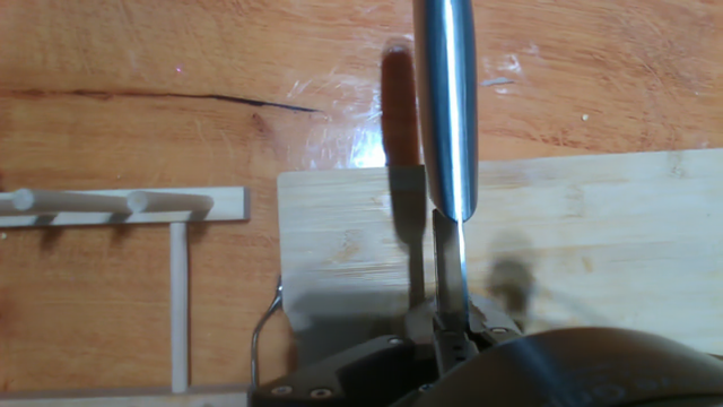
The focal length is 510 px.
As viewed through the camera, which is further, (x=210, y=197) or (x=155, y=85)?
(x=155, y=85)

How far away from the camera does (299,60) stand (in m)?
0.318

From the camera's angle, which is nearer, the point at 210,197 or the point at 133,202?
the point at 133,202

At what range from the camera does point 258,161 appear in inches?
12.38

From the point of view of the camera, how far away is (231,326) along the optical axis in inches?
12.20

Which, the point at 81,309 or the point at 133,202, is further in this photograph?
the point at 81,309

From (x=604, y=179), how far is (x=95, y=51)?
317 mm

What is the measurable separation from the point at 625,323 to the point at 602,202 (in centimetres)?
7.3

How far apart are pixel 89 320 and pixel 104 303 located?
13 mm

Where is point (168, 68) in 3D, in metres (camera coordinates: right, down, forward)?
(-0.122, -0.084, 0.314)

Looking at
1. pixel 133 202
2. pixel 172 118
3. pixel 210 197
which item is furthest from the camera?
pixel 172 118

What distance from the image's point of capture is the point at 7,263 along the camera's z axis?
0.305 m

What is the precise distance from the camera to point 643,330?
30.4cm

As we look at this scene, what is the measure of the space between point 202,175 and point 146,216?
4.1 centimetres

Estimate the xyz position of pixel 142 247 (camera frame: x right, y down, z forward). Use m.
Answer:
(-0.136, 0.025, 0.309)

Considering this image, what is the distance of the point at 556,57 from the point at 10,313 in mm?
369

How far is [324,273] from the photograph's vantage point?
296 millimetres

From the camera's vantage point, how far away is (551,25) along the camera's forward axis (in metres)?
0.326

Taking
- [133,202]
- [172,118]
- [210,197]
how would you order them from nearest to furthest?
1. [133,202]
2. [210,197]
3. [172,118]

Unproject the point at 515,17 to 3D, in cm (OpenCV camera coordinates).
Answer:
(9.3, -11.9, 32.5)

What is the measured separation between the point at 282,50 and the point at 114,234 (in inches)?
5.95

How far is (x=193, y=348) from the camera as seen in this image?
1.012 ft

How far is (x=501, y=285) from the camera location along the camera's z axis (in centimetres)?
30.1
